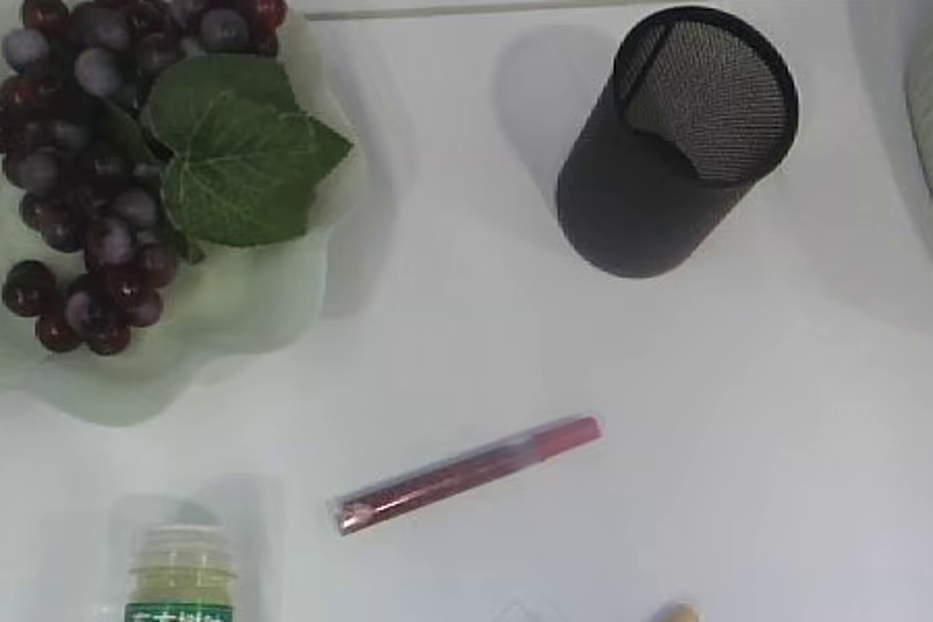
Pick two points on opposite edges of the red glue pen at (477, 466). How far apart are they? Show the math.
True size ~ 13.3 cm
Edge pixels: (334, 520), (598, 421)
Size in the image = sqrt((598 - 334)**2 + (520 - 421)**2) = 282 px
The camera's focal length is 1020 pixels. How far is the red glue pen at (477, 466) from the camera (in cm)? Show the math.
Distance from the camera = focal length * true size / size in the image = 1020 * 13.3 / 282 = 48.1 cm
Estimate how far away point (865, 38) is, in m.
0.586
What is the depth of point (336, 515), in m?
0.459
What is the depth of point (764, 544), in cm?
50.5
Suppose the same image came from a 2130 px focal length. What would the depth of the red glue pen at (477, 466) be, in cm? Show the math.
Distance from the camera = focal length * true size / size in the image = 2130 * 13.3 / 282 = 100.5 cm
